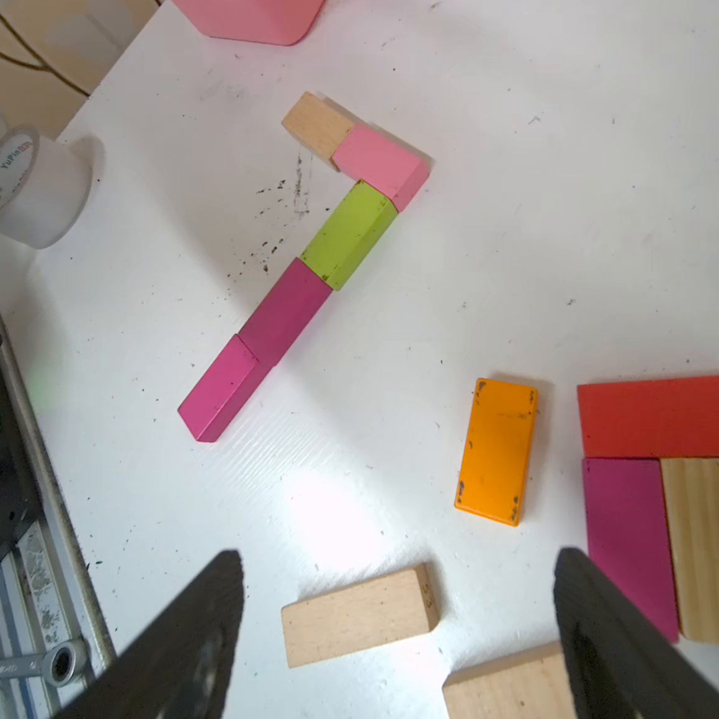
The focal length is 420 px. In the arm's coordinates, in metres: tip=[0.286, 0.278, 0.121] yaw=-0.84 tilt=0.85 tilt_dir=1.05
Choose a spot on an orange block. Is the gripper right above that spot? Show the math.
Orange block: at (492, 479)
Going straight down, the gripper lands at: (473, 536)
Error right in the image ≈ 0.013 m
Error up in the image ≈ 0.023 m
Image right, in the arm's axes = (cos(yaw), sin(yaw)) = (cos(-0.84), sin(-0.84)) = (0.667, -0.745)
Image up, in the arm's axes = (-sin(yaw), cos(yaw)) = (0.745, 0.667)
Move = error right × image right + error up × image up = 0.013 × (0.667, -0.745) + 0.023 × (0.745, 0.667) = (0.026, 0.006) m
New position = tip + move = (0.286, 0.278) + (0.026, 0.006) = (0.312, 0.284) m
Length of the move = √(0.026² + 0.006²) = 0.027 m
Lined up (within 0.02 m)? 0.027 ≥ 0.02, so no
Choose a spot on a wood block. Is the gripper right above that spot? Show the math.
Wood block: at (380, 611)
Going straight down, the gripper lands at: (473, 536)
Error right in the image ≈ -0.042 m
Error up in the image ≈ -0.030 m
Image right, in the arm's axes = (cos(yaw), sin(yaw)) = (cos(-0.84), sin(-0.84)) = (0.667, -0.745)
Image up, in the arm's axes = (-sin(yaw), cos(yaw)) = (0.745, 0.667)
Move = error right × image right + error up × image up = -0.042 × (0.667, -0.745) + (-0.030) × (0.745, 0.667) = (-0.050, 0.011) m
New position = tip + move = (0.286, 0.278) + (-0.050, 0.011) = (0.236, 0.289) m
Length of the move = √((-0.050)² + 0.011²) = 0.051 m
Lined up (within 0.02 m)? 0.051 ≥ 0.02, so no
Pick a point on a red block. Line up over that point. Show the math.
Red block: at (687, 417)
Going straight down, the gripper lands at: (473, 536)
Error right in the image ≈ 0.090 m
Error up in the image ≈ 0.045 m
Image right, in the arm's axes = (cos(yaw), sin(yaw)) = (cos(-0.84), sin(-0.84)) = (0.667, -0.745)
Image up, in the arm's axes = (-sin(yaw), cos(yaw)) = (0.745, 0.667)
Move = error right × image right + error up × image up = 0.090 × (0.667, -0.745) + 0.045 × (0.745, 0.667) = (0.094, -0.037) m
New position = tip + move = (0.286, 0.278) + (0.094, -0.037) = (0.380, 0.241) m
Length of the move = √(0.094² + (-0.037)²) = 0.101 m
Lined up already (within 0.02 m)? 0.101 ≥ 0.02, so no
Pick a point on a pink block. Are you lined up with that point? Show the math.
Pink block: at (368, 156)
Going straight down, the gripper lands at: (473, 536)
Error right in the image ≈ -0.049 m
Error up in the image ≈ 0.204 m
Image right, in the arm's axes = (cos(yaw), sin(yaw)) = (cos(-0.84), sin(-0.84)) = (0.667, -0.745)
Image up, in the arm's axes = (-sin(yaw), cos(yaw)) = (0.745, 0.667)
Move = error right × image right + error up × image up = -0.049 × (0.667, -0.745) + 0.204 × (0.745, 0.667) = (0.119, 0.173) m
New position = tip + move = (0.286, 0.278) + (0.119, 0.173) = (0.405, 0.451) m
Length of the move = √(0.119² + 0.173²) = 0.210 m
Lined up (within 0.02 m)? 0.210 ≥ 0.02, so no
